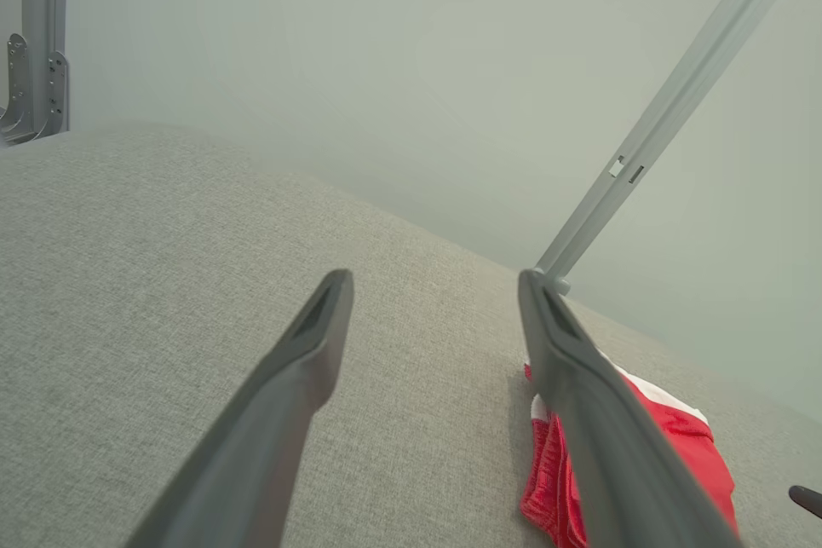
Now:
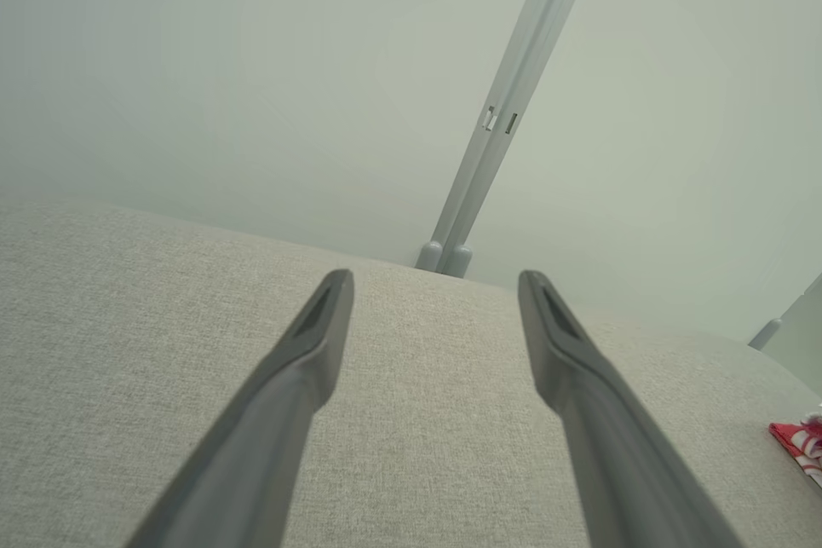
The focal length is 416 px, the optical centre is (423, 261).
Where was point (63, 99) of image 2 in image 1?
[274, 92]
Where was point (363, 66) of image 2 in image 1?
[515, 104]
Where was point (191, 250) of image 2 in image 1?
[377, 222]
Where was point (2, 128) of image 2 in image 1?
[222, 106]
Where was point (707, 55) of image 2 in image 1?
out of view
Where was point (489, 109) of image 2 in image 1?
[618, 158]
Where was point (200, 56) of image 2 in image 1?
[386, 77]
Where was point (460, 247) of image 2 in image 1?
[560, 278]
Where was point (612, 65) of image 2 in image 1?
[746, 138]
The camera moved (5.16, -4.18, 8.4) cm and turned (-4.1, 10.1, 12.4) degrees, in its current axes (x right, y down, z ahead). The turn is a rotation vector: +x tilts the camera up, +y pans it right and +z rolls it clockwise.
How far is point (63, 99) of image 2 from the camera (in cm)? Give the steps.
Match in image 1: (274, 92)
Lens distortion: too large to triangulate
Estimated depth ≈ 52.5 cm
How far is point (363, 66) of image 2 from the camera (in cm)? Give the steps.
Match in image 1: (515, 104)
Lens distortion: small
Without the rotation = (515, 104) rotated by (4.1, -10.1, -12.4) degrees = (403, 63)
Shift in x = 403 − 363 = 40 px
Pixels from centre = 403 − 423 = -20 px
Depth = (focal length × move right − pixels from centre × move ahead) / shift = (416 × 5.16 − (-20) × 8.4) / 40 = (2146.56 − (-168)) / 40 = 2314.56 / 40 = 57.9 cm
